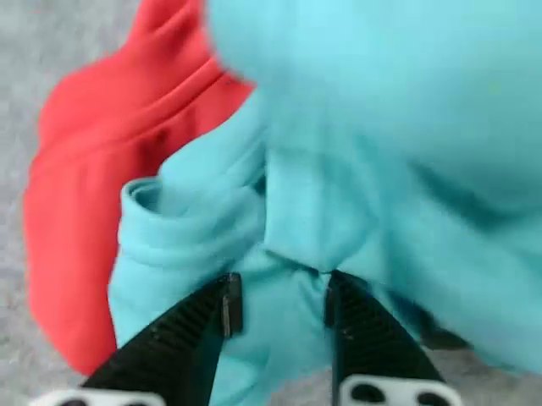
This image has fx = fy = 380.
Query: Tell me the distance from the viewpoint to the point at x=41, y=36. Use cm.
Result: I'd estimate 16.0 cm.
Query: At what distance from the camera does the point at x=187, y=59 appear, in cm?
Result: Its depth is about 13.7 cm.
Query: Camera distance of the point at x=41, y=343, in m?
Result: The camera is 0.184 m from the point at x=41, y=343.
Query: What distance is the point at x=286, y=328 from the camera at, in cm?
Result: I'd estimate 12.4 cm.
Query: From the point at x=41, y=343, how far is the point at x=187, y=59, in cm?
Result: Close to 14.9 cm.
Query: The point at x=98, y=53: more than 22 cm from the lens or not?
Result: no
